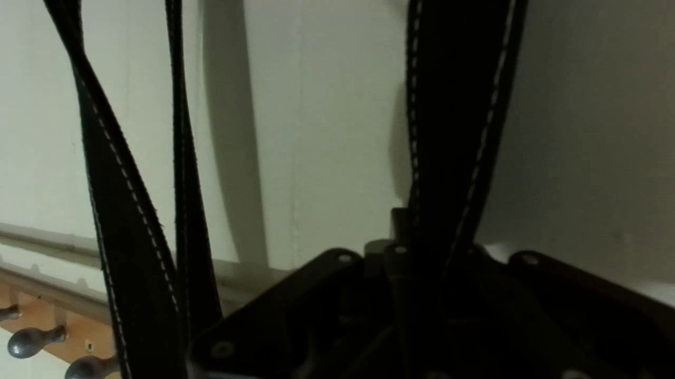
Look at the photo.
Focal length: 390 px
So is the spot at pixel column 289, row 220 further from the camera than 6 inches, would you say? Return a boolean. True
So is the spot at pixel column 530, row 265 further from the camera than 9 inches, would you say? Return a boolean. False
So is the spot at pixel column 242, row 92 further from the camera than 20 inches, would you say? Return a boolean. False
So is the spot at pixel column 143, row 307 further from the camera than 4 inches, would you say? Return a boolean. True
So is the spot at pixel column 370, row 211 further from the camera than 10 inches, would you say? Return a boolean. False
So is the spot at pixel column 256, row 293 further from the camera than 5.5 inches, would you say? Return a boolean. True
